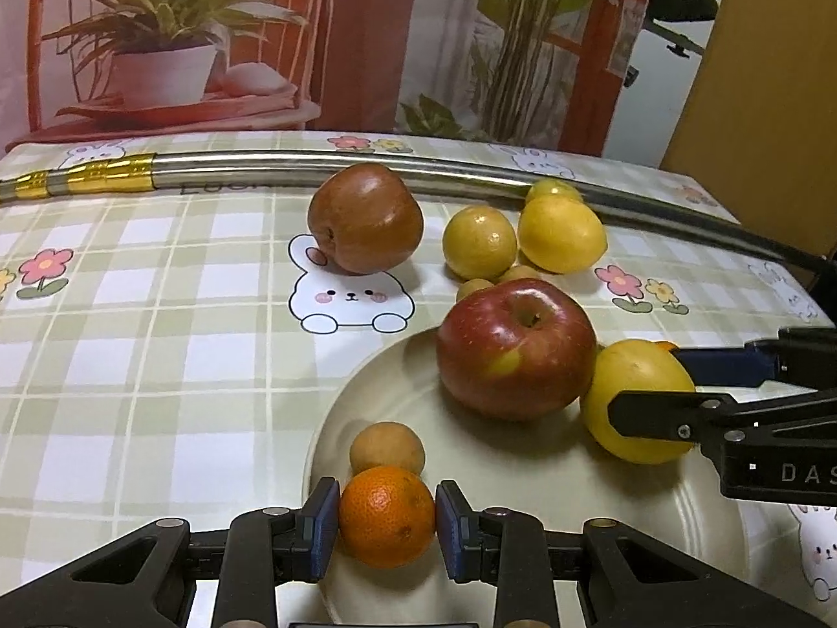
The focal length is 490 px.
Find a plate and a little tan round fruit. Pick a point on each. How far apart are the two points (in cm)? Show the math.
Plate: at (711, 520), depth ≈ 18.9 cm
Little tan round fruit: at (387, 448), depth ≈ 17.3 cm
Offset across the image ≈ 16.3 cm
Depth offset = 18.9 − 17.3 = 1.6 cm
Total distance = √(offset across the image² + depth offset²) = √(16.3² + 1.6²) = 16.4 cm
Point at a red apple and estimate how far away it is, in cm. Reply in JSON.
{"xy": [516, 348], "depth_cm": 18.1}
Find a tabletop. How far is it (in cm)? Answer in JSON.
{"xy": [103, 351], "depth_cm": 22.4}
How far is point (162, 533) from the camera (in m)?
0.090
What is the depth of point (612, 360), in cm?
19.7
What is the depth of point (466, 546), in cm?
10.5
